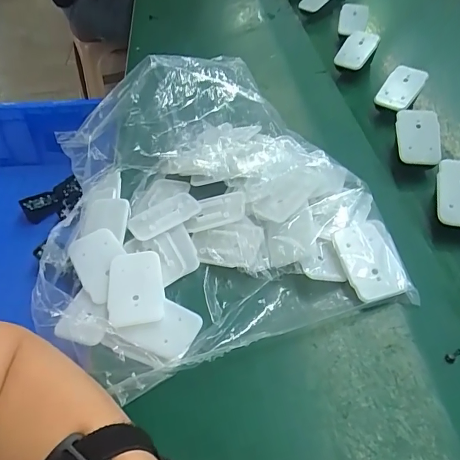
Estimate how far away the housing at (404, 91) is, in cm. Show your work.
Endpoints: (414, 68), (388, 108)
True size ≈ 5.8 cm
Size in the image = √((414 - 388)² + (108 - 68)²) = 48 px
Focal length ≈ 410 px
Depth = focal length · true size / size in the image = 410 · 5.8 / 48 = 49.5 cm
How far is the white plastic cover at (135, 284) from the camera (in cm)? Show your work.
Endpoints: (134, 253), (134, 325)
True size ≈ 5.9 cm
Size in the image = 325 - 253 = 72 px
Depth = focal length · true size / size in the image = 410 · 5.9 / 72 = 33.6 cm
